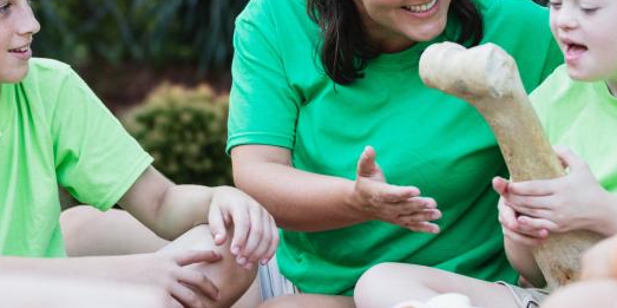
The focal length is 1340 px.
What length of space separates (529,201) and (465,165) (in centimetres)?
60

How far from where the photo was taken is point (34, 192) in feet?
10.9

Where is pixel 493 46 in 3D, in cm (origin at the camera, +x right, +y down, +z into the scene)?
(39, -22, 278)

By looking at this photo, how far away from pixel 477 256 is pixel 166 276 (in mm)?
798

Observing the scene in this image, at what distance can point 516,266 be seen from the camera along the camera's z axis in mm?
3110

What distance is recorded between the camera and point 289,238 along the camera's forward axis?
3.64 metres

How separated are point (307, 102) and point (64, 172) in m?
0.65

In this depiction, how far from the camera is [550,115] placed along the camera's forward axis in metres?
3.24

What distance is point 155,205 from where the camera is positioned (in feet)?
11.3

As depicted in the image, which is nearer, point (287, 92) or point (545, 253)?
point (545, 253)

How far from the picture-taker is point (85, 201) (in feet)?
11.4

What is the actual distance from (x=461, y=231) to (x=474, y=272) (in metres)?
0.11

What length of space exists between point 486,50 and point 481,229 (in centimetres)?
80

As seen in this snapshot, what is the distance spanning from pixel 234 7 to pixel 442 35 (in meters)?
3.24

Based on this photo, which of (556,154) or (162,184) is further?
(162,184)

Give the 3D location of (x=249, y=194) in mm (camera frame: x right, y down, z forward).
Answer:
(-149, 102, 3438)

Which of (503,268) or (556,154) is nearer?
(556,154)

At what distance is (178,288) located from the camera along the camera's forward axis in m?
3.10

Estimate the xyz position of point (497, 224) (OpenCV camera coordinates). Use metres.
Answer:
(0.49, 0.18, 3.46)

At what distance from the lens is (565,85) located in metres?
3.23

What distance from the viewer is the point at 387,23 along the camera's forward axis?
3342 mm
